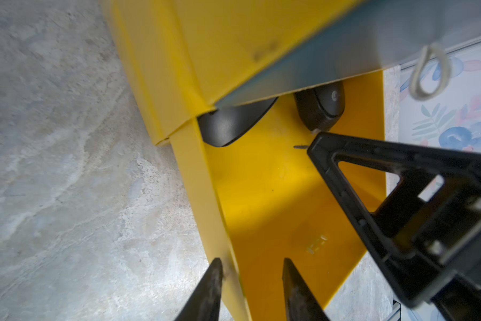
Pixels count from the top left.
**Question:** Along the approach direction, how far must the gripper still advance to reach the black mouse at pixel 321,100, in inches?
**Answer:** ~4.8 inches

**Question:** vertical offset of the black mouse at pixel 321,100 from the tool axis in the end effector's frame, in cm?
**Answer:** 5.9 centimetres up

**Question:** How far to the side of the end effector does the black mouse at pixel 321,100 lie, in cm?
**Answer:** 6.8 centimetres to the right

